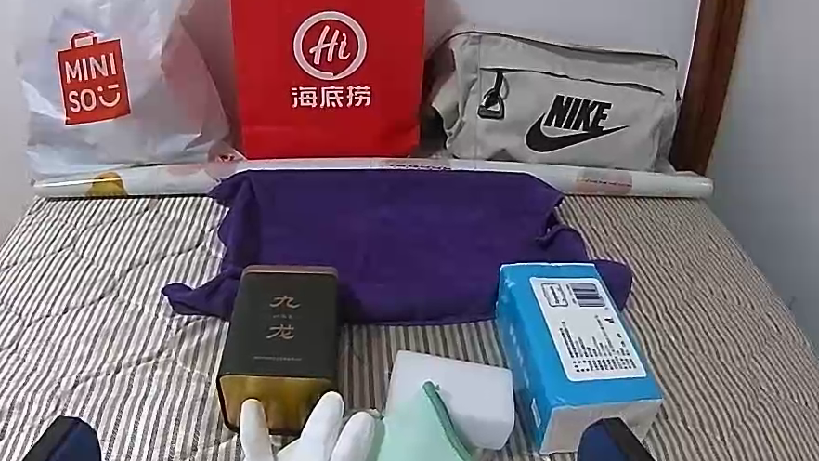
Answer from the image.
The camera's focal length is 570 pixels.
(1) Let's figure out how wide the dark tea box seen at (280, 358) is. Tell me briefly.
Solution: Something like 8 centimetres.
(2) What's the camera depth reading for the dark tea box seen at (280, 358)? Tell me briefly.
Solution: Approximately 37 centimetres.
(3) Tell me the distance from the camera to the grey Nike bag seen at (507, 98). Answer in a sentence.
Solution: I'd say 67 centimetres.
(4) Depth estimate for the purple towel seen at (414, 244), please. Tell me briefly.
Solution: About 58 centimetres from the camera.
